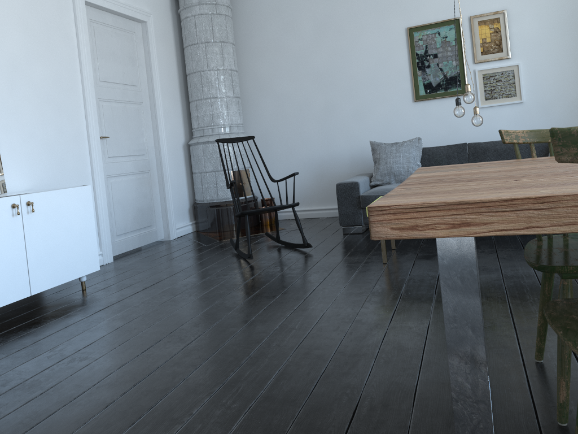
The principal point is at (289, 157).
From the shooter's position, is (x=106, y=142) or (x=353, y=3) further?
(x=353, y=3)

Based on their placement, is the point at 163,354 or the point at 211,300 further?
the point at 211,300

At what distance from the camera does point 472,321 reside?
42.9 inches

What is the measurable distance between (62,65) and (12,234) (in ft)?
5.77

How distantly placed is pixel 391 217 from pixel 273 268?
9.13 feet

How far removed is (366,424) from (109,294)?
2.34 m

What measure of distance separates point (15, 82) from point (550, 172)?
12.2 feet

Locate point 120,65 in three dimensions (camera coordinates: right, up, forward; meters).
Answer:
(-1.68, 0.91, 4.95)

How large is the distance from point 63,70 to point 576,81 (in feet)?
15.7

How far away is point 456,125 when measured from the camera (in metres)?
5.32

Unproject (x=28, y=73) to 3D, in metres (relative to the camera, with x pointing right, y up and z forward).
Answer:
(-2.00, 0.65, 3.82)

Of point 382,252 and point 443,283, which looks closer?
point 443,283

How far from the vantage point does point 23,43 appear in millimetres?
3808

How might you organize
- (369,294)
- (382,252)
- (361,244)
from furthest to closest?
(361,244), (382,252), (369,294)

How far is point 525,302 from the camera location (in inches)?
92.9

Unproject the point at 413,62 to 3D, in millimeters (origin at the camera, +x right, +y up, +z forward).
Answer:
(1360, 1040, 5432)

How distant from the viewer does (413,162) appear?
4.84 meters

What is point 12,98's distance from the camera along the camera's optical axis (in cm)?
367

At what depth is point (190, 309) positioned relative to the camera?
279 centimetres

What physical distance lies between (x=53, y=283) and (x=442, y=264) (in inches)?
111

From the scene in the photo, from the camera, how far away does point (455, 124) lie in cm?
533

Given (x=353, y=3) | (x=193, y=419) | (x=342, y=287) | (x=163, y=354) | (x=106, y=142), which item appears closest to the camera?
(x=193, y=419)

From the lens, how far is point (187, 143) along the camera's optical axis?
5.90 m
